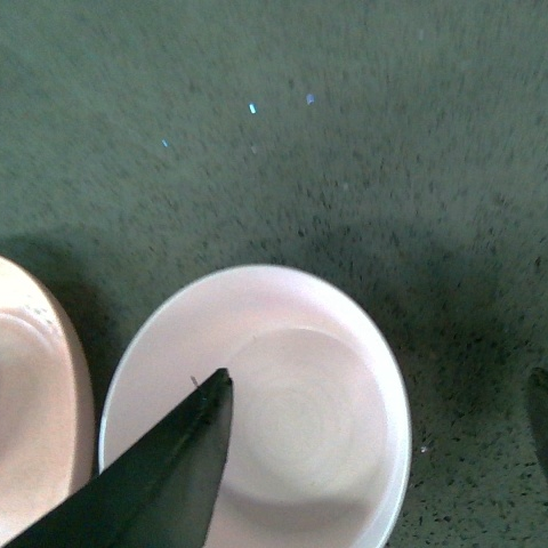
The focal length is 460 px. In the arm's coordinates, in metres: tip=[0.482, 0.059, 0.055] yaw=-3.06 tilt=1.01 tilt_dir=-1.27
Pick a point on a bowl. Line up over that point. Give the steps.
Bowl: at (317, 468)
Where the gripper would land: (433, 432)
Gap right in the picture ≈ -0.047 m
Gap up in the picture ≈ -0.013 m
Picture right, in the arm's axes = (cos(yaw), sin(yaw)) = (cos(-3.06), sin(-3.06)) = (-0.997, -0.082)
Picture up, in the arm's axes = (-sin(yaw), cos(yaw)) = (0.082, -0.997)
Move = gap right × picture right + gap up × picture up = -0.047 × (-0.997, -0.082) + (-0.013) × (0.082, -0.997) = (0.046, 0.017) m
New position = tip + move = (0.482, 0.059) + (0.046, 0.017) = (0.528, 0.076) m
Length of the move = √(0.046² + 0.017²) = 0.049 m
Lined up to begin with (within 0.02 m)? 0.049 ≥ 0.02, so no
